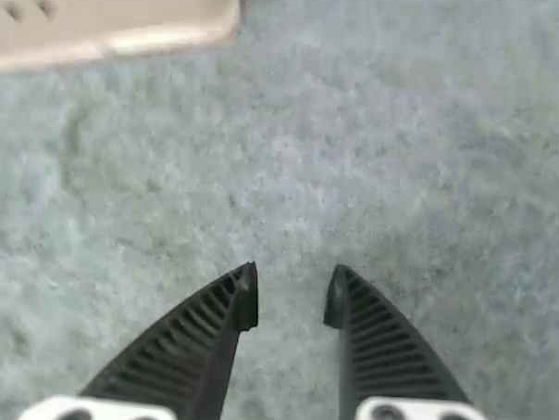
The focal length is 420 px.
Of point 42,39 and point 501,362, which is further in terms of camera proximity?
point 42,39

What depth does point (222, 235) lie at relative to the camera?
0.180m

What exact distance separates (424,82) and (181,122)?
0.112m

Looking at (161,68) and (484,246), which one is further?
(161,68)

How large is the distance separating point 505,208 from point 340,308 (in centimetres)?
9.3

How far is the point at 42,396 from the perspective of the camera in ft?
0.563

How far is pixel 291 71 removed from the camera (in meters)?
0.198

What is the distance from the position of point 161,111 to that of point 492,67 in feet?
0.498

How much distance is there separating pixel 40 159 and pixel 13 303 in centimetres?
6.8

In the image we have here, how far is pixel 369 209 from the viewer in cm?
17.5

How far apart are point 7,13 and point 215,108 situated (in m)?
0.107

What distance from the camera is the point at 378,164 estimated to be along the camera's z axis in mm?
180

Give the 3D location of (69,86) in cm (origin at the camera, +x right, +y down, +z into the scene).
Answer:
(-10.6, -6.2, 21.2)

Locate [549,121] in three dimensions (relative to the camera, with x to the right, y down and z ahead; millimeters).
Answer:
(112, -37, 175)

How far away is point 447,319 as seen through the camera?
0.160 metres

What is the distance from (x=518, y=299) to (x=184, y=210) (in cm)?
13.8

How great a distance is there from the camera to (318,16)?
205mm

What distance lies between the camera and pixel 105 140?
0.201 m

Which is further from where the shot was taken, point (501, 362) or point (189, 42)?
point (189, 42)

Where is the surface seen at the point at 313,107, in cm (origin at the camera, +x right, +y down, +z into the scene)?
(1.5, -4.7, 19.2)

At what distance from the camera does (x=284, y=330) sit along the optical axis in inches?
6.56
